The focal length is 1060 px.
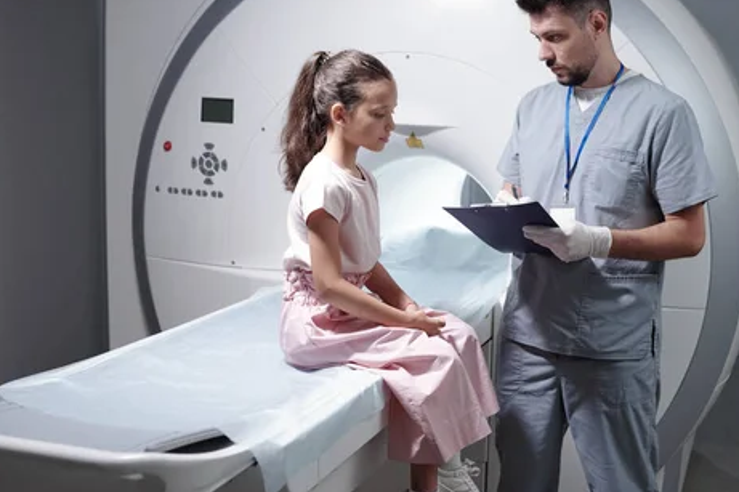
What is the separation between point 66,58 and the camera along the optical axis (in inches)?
123

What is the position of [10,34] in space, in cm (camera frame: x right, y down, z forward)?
(-97, -57, 288)

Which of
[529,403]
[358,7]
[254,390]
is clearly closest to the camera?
[254,390]

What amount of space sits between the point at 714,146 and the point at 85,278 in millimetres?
2024

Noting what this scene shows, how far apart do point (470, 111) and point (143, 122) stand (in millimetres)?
808

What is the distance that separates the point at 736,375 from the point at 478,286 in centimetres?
181

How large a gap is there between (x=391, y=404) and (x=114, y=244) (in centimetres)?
119

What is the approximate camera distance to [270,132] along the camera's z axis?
7.45 ft

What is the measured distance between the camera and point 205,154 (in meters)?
2.35

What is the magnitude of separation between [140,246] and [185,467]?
1.44 m

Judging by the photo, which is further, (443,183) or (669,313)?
(443,183)

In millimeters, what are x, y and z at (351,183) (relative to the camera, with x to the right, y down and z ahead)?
(-27, -95, 1617)

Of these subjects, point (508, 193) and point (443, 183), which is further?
point (443, 183)

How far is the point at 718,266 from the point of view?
6.53 ft

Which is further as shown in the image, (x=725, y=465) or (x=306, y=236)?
(x=725, y=465)

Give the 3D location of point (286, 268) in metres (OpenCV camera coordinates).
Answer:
(-0.13, 0.04, 1.68)

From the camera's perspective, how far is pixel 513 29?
202 cm

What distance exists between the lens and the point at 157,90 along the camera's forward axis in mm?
2405

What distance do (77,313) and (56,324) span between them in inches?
3.8

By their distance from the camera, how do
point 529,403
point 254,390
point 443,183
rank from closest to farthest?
point 254,390
point 529,403
point 443,183

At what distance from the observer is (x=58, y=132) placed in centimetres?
310

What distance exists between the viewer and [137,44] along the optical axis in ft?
7.97

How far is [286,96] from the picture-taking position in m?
2.24
